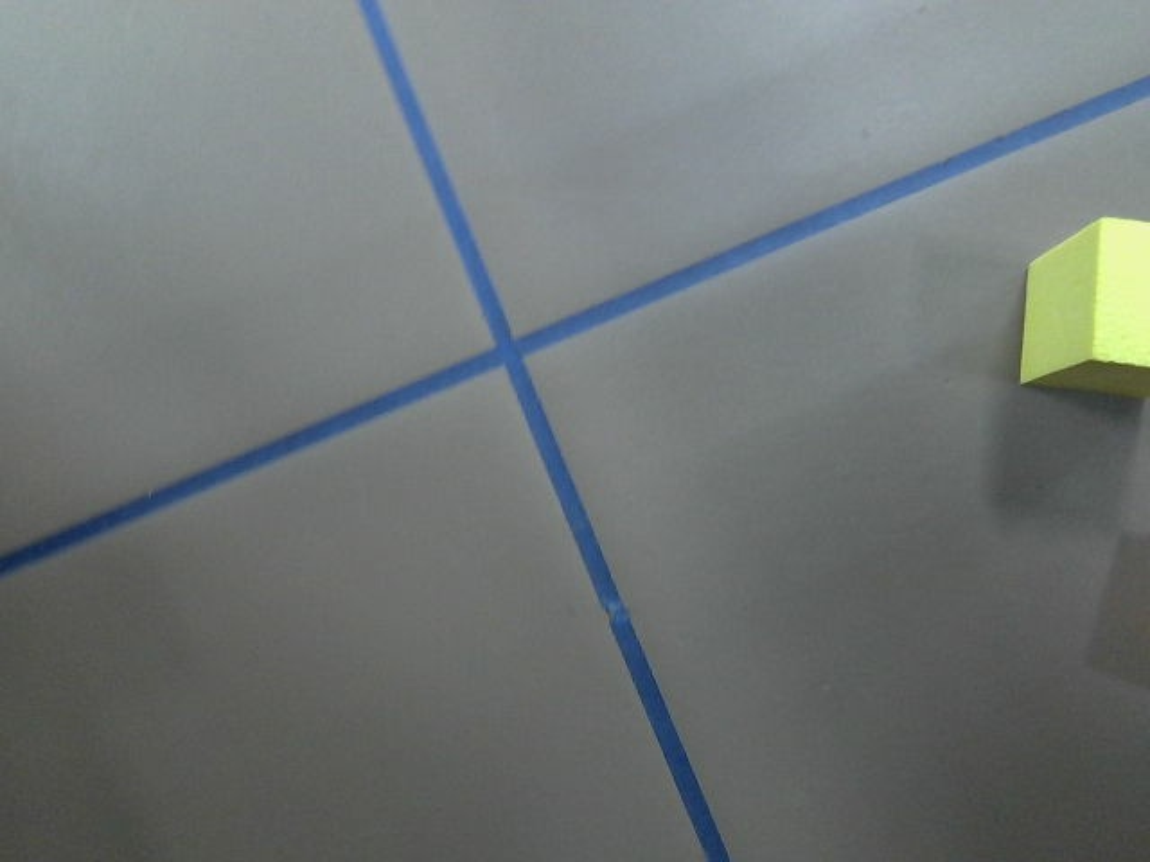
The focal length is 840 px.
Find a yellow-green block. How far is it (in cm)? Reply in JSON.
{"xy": [1091, 306], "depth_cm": 34.6}
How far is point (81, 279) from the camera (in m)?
0.423
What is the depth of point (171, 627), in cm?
40.0
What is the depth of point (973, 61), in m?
0.418
